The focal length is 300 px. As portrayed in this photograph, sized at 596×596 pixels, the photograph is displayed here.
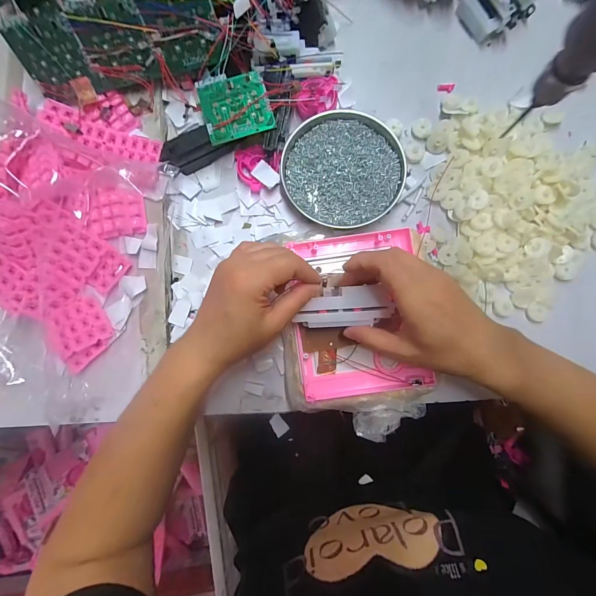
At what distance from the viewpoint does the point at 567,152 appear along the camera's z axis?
1.167 feet

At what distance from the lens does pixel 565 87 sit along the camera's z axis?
7.34 inches

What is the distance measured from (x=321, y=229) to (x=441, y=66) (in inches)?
9.96

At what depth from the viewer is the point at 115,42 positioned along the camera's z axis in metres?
0.320

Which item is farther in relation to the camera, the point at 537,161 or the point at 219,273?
the point at 537,161

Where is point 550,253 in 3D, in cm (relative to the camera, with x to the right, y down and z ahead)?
(28.0, -5.0, 33.7)

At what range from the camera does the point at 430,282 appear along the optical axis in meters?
0.233

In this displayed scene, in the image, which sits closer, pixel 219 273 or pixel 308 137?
pixel 219 273

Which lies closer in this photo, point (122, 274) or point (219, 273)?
point (219, 273)

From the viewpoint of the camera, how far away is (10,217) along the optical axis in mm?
307

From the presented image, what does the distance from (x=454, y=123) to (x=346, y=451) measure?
0.427 metres

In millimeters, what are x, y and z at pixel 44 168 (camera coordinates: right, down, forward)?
(-262, -134, 312)

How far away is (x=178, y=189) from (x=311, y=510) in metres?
0.427

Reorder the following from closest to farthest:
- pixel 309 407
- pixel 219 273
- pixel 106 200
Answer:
1. pixel 219 273
2. pixel 309 407
3. pixel 106 200

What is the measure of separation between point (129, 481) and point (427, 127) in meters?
0.470

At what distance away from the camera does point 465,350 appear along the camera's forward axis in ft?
0.762

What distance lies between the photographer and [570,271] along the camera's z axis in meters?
0.345

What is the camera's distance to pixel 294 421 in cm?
43.4

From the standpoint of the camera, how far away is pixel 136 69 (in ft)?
1.110

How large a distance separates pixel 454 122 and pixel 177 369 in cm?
39.8

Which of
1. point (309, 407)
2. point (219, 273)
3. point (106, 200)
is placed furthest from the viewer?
point (106, 200)

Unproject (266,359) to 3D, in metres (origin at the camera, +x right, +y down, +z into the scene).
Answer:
(-0.036, 0.070, 0.347)

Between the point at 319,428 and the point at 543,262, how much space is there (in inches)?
13.45
